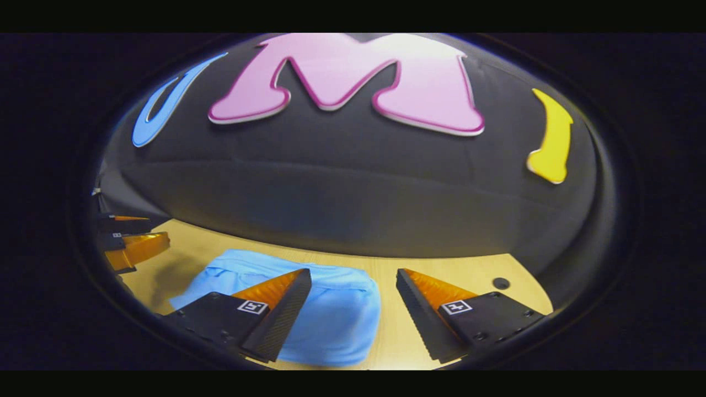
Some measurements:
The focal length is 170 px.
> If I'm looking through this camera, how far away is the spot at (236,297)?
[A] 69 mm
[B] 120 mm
[A]
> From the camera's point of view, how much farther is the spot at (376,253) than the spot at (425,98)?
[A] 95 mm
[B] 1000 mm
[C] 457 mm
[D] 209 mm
[D]
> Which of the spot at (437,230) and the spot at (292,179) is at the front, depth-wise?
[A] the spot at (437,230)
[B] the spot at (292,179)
[B]
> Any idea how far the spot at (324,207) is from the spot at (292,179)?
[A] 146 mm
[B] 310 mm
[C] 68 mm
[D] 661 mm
[C]
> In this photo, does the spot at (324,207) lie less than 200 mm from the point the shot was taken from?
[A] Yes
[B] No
[B]
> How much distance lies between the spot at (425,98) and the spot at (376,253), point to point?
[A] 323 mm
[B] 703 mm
[A]
